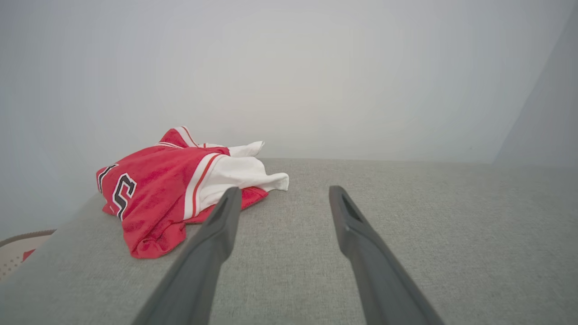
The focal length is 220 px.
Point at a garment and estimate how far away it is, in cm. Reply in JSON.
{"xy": [166, 194], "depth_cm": 24.8}
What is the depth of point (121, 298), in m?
0.197
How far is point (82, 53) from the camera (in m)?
0.474
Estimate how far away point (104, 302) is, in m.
0.194
